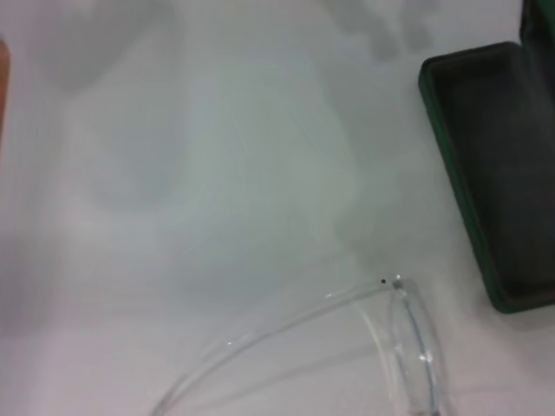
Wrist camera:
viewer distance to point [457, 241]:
0.307m
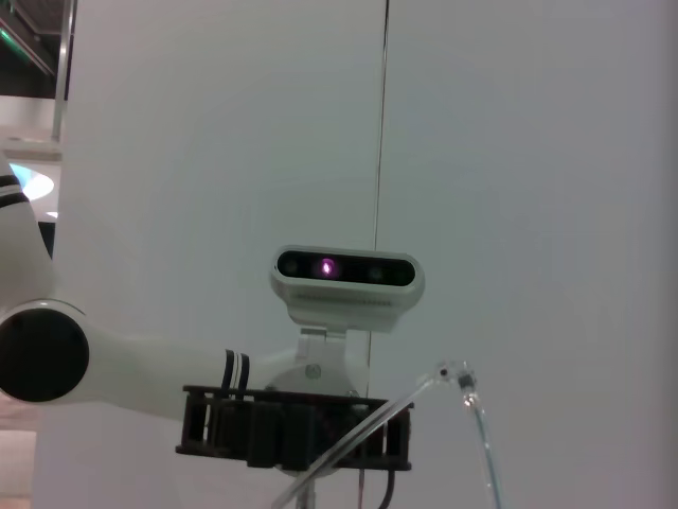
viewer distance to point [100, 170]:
0.779m
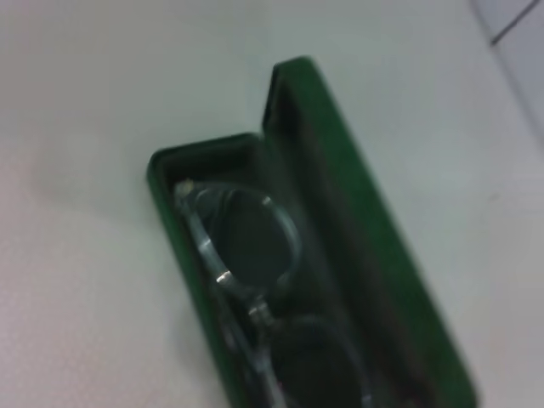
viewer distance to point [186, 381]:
0.230m
